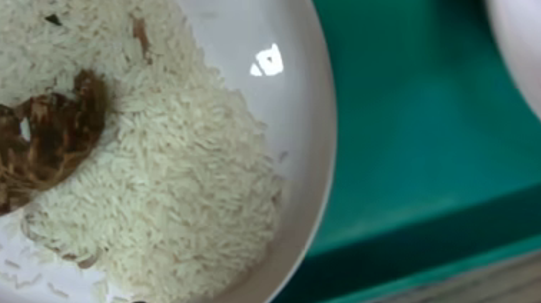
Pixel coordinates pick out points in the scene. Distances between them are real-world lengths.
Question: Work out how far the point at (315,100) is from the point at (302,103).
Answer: 0.004 m.

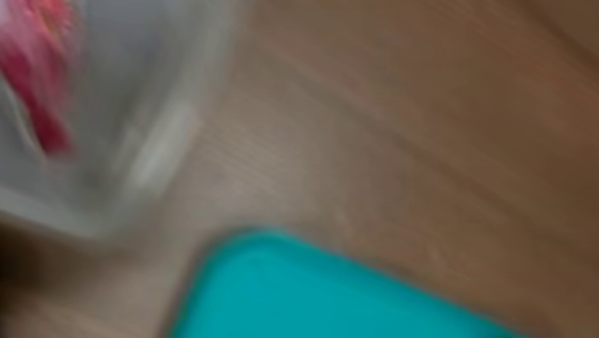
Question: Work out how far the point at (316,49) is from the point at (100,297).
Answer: 0.227 m.

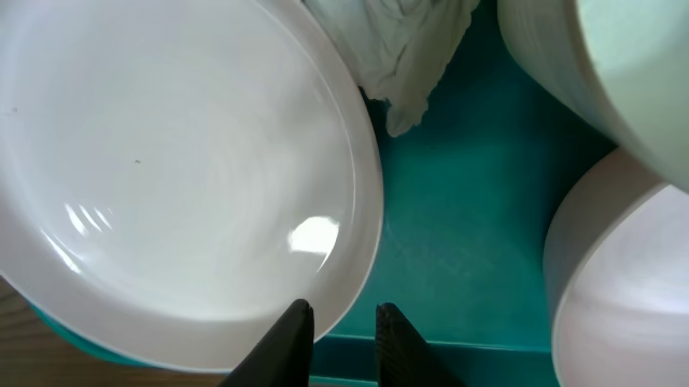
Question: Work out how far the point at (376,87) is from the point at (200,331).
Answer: 0.142 m.

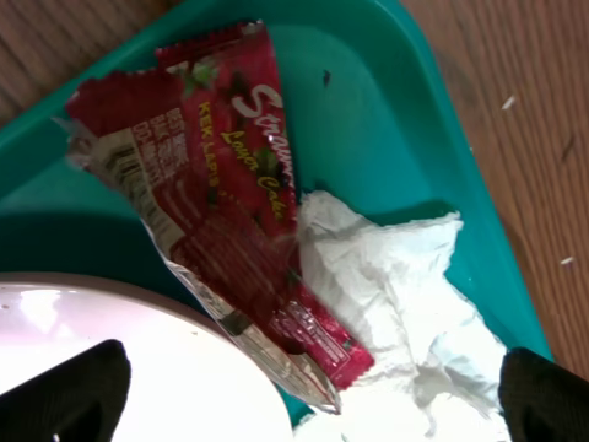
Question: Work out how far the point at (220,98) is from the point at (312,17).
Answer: 0.039 m.

